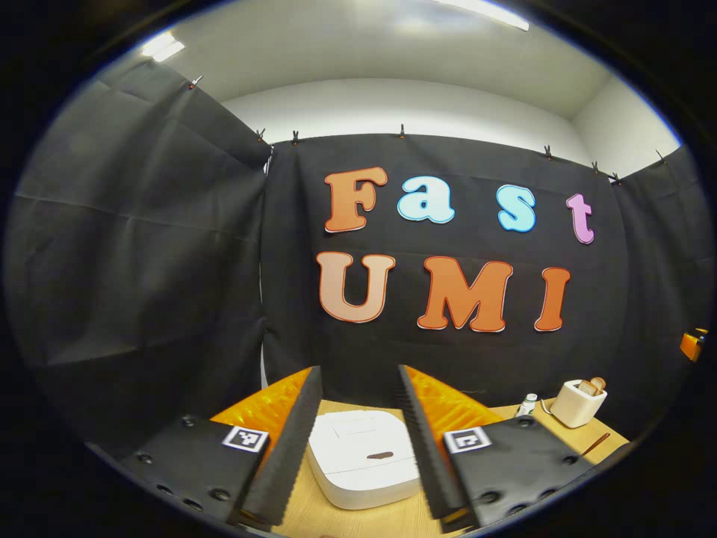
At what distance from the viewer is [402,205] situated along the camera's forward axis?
2.917 ft

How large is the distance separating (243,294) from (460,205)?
0.965 m

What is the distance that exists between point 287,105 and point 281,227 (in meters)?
0.913

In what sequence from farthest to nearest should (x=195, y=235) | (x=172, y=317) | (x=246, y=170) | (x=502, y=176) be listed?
(x=246, y=170)
(x=502, y=176)
(x=195, y=235)
(x=172, y=317)

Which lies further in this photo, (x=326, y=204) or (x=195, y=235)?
(x=326, y=204)

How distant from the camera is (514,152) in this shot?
790 mm

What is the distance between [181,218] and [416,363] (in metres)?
1.017

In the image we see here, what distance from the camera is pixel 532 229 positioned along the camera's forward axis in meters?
0.754

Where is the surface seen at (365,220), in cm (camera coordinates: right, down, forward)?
(2.7, -21.4, 91.8)

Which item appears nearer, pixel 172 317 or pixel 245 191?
pixel 172 317

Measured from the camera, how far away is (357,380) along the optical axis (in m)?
0.881

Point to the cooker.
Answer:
[364, 457]

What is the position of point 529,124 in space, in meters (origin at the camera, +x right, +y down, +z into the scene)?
(0.998, -0.965, 0.863)

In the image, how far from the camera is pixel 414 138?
90.8cm

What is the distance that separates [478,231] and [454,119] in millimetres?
721

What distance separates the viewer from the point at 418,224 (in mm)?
868

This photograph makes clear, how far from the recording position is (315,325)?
3.104ft

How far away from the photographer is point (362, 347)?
2.897 feet
